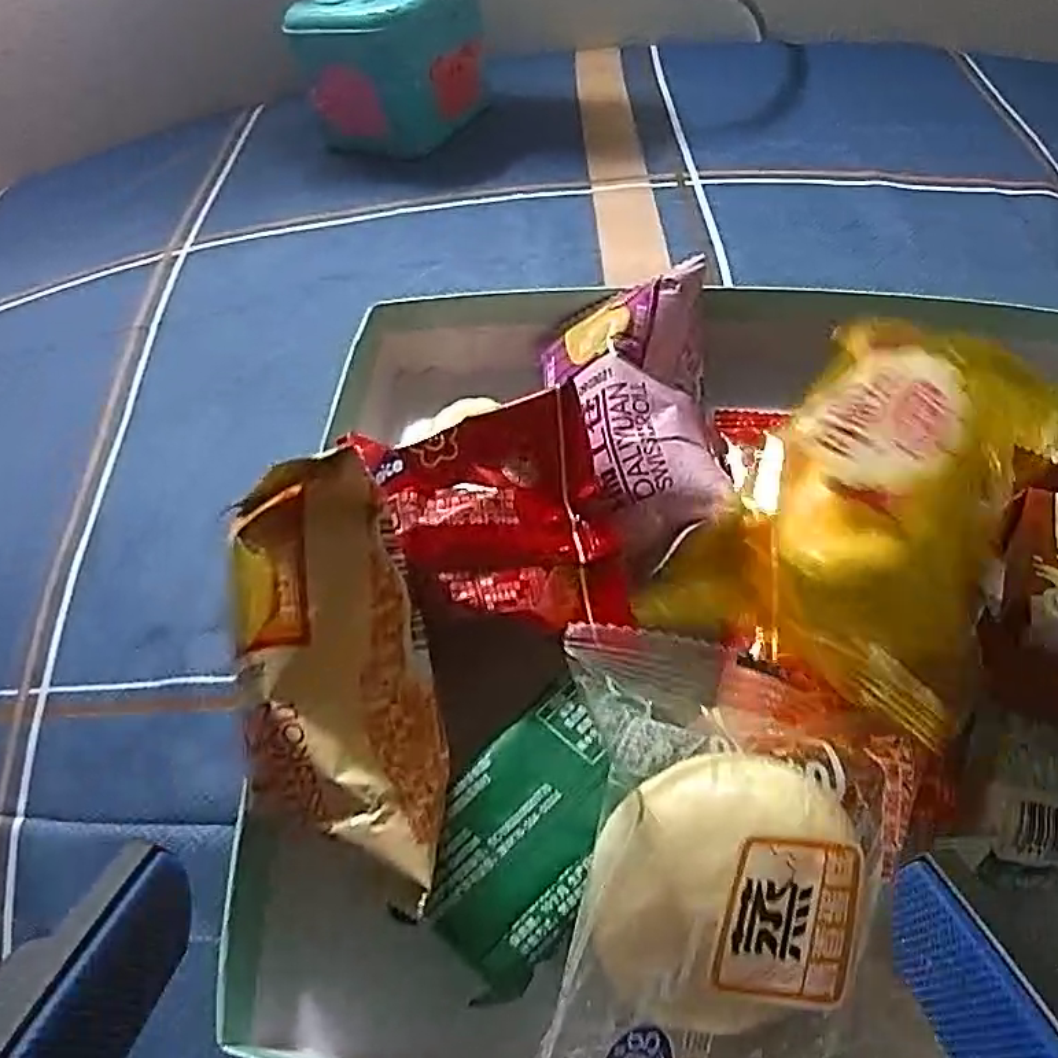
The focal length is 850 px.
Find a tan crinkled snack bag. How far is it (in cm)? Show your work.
Location: (330, 642)
Edge pixels: (312, 458), (359, 847)
Apparent span = √((359 − 312)² + (847 − 458)²) = 392 px
Physical span ≈ 8.0 cm
Depth = focal length × physical span ÷ apparent span = 850 × 8.0 ÷ 392 = 17.3 cm
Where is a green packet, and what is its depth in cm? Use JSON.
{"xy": [520, 822], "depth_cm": 18.0}
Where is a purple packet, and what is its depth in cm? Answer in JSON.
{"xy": [657, 475], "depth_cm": 20.0}
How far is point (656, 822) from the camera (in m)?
0.148
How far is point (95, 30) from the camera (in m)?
0.370
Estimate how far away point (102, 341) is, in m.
0.328
